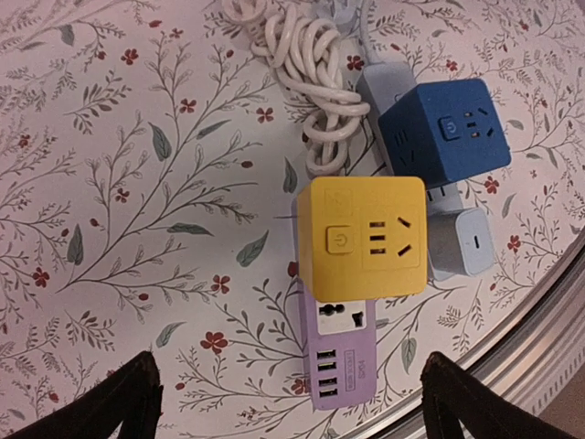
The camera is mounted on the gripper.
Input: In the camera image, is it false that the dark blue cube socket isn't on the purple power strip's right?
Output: Yes
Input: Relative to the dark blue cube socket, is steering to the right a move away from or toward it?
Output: Toward
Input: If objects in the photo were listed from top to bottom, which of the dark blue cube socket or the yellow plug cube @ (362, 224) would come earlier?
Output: The dark blue cube socket
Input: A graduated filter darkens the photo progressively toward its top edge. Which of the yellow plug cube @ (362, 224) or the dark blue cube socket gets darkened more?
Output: The dark blue cube socket
